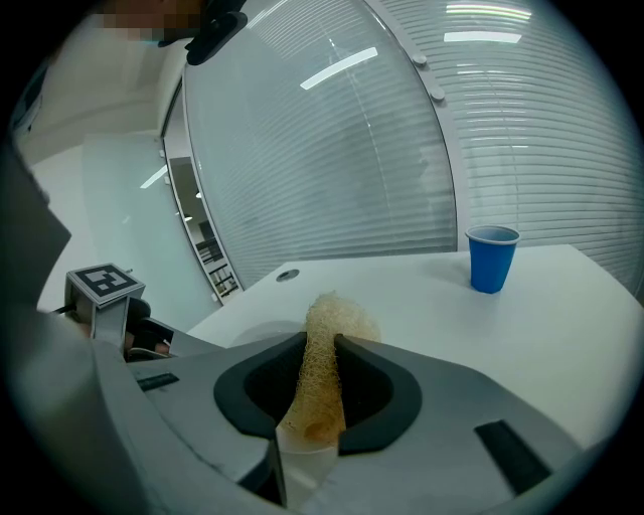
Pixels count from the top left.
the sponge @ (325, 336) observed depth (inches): 4
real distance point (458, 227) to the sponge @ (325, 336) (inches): 14
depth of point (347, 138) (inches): 12
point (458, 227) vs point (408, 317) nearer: point (408, 317)
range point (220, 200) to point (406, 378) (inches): 35
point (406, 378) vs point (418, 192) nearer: point (406, 378)
